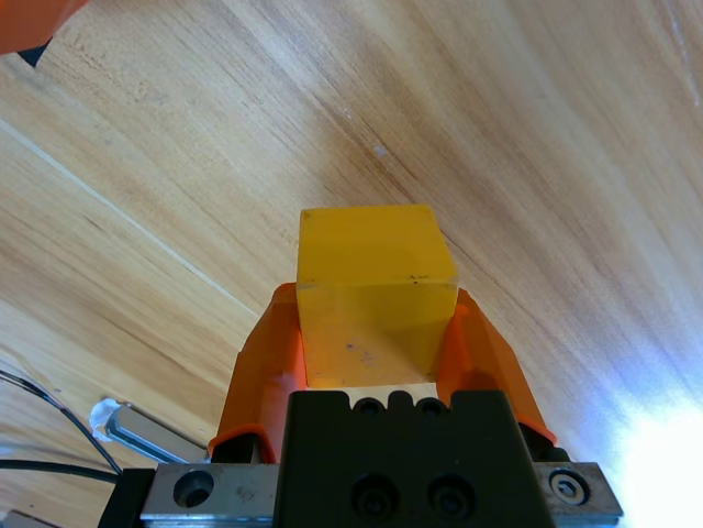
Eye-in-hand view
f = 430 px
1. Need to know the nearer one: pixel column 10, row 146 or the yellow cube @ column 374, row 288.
the yellow cube @ column 374, row 288
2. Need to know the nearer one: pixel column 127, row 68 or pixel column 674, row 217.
pixel column 127, row 68
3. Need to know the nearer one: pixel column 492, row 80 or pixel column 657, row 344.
pixel column 492, row 80
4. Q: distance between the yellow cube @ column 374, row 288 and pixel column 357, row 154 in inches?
roughly 3 inches
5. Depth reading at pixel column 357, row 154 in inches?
roughly 7 inches
